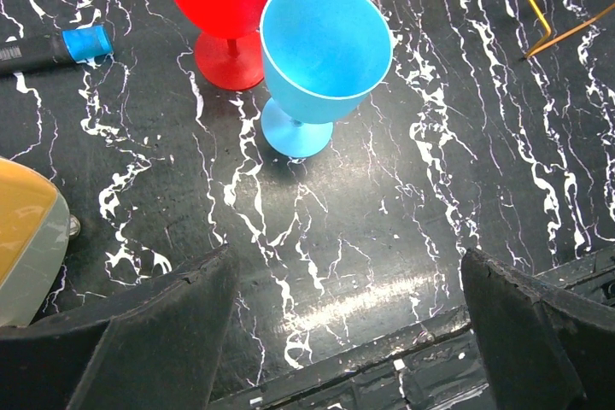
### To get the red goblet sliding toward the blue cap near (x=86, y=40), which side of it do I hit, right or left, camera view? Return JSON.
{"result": "right"}

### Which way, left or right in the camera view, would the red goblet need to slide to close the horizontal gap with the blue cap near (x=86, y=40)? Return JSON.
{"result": "left"}

